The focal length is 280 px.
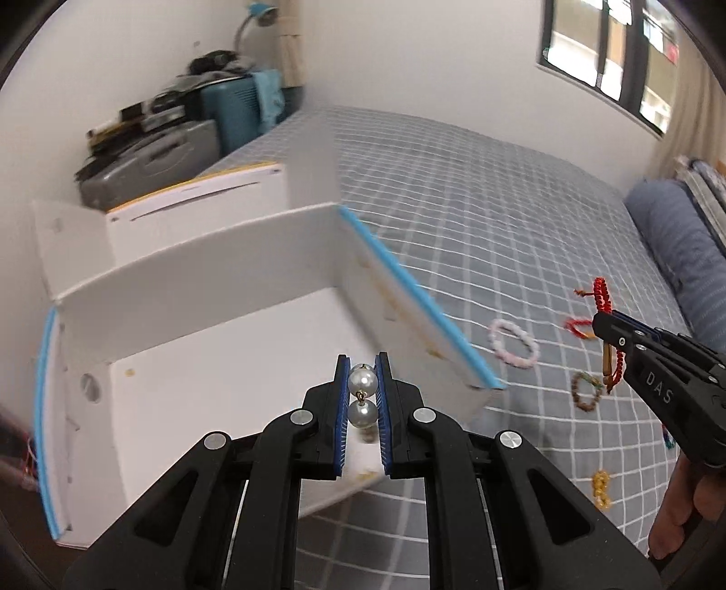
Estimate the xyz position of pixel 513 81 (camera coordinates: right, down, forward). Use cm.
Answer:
(60.0, -85.4, 72.1)

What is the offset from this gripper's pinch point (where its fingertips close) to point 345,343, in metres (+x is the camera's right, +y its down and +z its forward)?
(-0.017, 0.015, 0.171)

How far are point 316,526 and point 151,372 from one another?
0.240 m

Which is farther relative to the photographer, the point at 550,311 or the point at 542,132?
the point at 542,132

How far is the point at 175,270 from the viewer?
0.225 metres

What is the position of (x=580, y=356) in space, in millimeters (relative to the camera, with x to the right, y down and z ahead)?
(311, 82, 298)

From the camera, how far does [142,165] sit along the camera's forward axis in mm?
495

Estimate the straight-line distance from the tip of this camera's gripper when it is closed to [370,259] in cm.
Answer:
13.8

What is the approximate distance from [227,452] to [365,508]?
19.5 cm

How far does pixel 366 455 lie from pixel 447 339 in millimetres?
131

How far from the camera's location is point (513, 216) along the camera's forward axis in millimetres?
574

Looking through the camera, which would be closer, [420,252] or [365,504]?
[365,504]

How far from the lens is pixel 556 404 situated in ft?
0.831

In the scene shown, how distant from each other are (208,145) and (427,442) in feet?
3.153

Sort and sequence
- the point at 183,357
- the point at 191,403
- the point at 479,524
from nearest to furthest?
the point at 479,524 → the point at 191,403 → the point at 183,357

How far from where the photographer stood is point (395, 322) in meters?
0.246

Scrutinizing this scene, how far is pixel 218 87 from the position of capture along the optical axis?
0.627 meters

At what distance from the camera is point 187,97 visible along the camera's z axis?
1.997 feet

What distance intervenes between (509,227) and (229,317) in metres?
0.565

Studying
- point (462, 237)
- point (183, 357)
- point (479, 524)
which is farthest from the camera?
point (462, 237)

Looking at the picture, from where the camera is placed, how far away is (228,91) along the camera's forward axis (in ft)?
2.144

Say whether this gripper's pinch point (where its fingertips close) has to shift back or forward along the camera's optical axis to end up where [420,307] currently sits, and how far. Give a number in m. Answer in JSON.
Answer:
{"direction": "forward", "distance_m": 0.072}

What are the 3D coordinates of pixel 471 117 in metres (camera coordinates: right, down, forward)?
(0.451, -0.737, 0.899)

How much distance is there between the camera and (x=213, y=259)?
9.58 inches

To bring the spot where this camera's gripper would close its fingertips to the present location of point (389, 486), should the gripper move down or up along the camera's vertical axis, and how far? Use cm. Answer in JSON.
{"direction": "down", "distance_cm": 13.1}

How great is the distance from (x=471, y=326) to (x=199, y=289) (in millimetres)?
318

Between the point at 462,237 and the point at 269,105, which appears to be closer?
the point at 462,237
